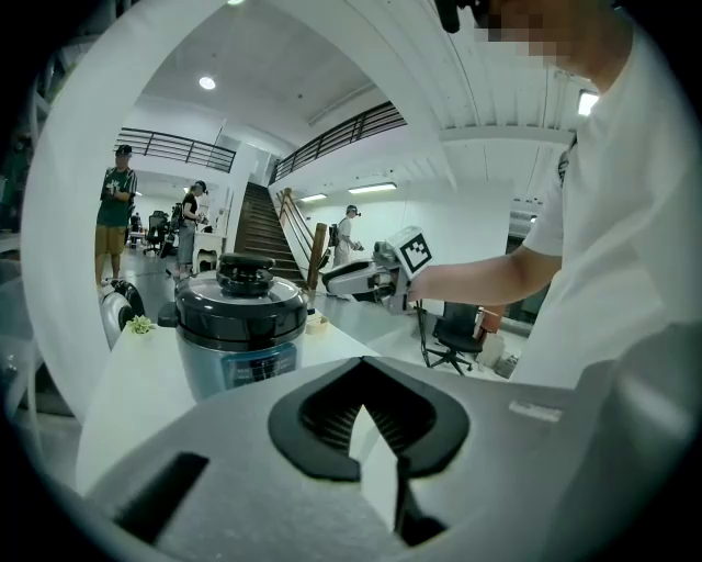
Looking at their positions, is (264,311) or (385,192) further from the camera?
(385,192)

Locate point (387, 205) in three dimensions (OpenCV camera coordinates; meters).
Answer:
(0.732, -1.640, 3.509)

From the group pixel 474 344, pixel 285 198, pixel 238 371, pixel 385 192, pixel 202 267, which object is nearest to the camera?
pixel 238 371

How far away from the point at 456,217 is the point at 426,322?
1959 mm

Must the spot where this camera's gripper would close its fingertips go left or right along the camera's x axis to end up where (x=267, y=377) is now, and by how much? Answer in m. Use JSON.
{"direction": "left", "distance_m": 0.139}

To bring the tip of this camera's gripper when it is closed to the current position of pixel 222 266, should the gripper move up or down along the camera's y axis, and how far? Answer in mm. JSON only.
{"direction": "up", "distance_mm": 76}

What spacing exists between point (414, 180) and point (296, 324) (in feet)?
12.449

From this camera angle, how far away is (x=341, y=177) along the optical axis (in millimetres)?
3488

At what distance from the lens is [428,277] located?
0.309 metres

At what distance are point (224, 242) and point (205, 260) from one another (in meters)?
0.558

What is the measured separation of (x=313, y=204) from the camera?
5244 mm

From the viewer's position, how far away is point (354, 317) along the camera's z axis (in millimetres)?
2245

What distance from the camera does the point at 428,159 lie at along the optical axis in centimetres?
221.8

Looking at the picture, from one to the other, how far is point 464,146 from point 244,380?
9.527 ft

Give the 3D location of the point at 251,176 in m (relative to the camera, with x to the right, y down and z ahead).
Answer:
(-3.710, -3.698, 4.844)

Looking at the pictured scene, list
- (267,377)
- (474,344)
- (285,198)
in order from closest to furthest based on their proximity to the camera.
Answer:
(267,377), (474,344), (285,198)

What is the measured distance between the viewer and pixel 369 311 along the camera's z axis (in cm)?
262.4

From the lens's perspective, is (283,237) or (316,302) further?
(283,237)

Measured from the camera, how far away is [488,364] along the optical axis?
184.3 cm

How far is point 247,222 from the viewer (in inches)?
83.32

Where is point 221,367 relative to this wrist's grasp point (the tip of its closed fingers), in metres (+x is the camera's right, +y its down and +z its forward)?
(-0.188, 0.065, 0.062)

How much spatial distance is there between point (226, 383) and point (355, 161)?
3.454 meters

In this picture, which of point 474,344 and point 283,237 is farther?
point 283,237

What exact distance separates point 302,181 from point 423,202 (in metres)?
3.023

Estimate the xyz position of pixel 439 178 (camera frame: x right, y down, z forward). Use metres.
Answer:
(1.644, -1.966, 2.752)

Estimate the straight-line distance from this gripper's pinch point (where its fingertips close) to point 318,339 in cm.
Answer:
55.9

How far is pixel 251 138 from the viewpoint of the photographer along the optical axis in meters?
4.276
